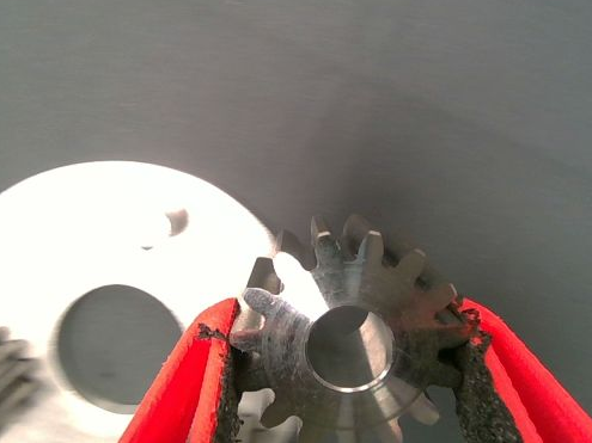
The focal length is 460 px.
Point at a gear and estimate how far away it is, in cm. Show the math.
Pixel: (347, 346)
Edges: (300, 429), (404, 243)
Span in the image = sqrt((404 - 300)**2 + (429 - 243)**2) = 213 px
Physical span ~ 3.8 cm
Distance from the camera = focal length * physical span / span in the image = 460 * 3.8 / 213 = 8.2 cm
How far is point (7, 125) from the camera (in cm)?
15.9
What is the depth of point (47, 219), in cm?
15.8
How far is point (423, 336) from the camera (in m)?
0.079
